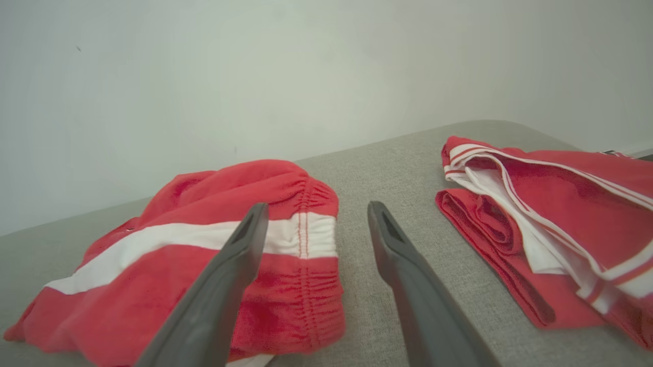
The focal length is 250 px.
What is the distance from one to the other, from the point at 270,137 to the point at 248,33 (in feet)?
0.594

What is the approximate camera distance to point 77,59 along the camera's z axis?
0.415 m

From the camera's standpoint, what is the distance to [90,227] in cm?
32.6

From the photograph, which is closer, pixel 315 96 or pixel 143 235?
pixel 143 235

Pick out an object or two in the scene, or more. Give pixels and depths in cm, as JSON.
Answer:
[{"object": "red jersey", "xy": [560, 204], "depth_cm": 17.2}]

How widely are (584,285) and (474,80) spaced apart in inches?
19.11

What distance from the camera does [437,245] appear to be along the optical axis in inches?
7.43

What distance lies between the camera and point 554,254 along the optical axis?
14.8 cm

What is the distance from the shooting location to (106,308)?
0.419ft

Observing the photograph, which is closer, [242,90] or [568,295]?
[568,295]

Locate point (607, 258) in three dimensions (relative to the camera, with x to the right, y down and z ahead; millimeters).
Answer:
(152, 30, 129)

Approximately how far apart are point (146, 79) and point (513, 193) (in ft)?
1.894

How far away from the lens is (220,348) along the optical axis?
63 millimetres

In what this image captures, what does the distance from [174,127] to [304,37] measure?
302mm

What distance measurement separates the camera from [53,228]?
1.173ft

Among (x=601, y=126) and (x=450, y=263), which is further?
(x=601, y=126)

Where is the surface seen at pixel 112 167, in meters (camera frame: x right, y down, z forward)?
(-0.453, -0.075, 0.516)

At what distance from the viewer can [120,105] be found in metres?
0.460
